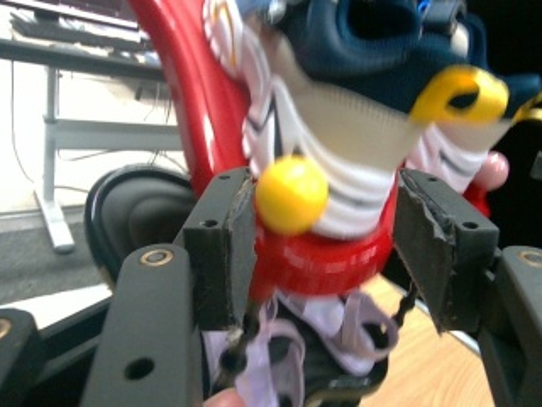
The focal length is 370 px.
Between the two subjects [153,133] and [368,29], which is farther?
[153,133]

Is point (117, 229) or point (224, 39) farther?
point (117, 229)

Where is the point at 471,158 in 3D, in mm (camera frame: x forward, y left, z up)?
(276, -158, 35)

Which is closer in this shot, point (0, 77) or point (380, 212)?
point (380, 212)

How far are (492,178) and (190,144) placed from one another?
25.8cm

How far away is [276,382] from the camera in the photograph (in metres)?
0.302

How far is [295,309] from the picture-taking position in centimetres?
38.1

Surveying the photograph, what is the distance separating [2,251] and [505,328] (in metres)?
1.685

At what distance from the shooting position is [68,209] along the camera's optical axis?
1.706 metres

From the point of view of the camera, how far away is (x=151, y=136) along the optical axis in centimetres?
182.4

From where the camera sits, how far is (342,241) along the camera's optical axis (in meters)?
0.179

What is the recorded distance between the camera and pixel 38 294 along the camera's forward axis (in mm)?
1288

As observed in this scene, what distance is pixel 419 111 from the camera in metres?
0.162

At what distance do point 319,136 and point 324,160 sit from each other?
0.040 ft

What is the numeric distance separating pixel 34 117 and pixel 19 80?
15.4 centimetres

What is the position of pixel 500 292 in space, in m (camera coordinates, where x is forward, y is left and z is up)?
(0.068, -0.045, -0.017)

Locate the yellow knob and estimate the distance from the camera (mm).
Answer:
(293,194), 147 mm

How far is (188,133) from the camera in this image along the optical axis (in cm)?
19.7
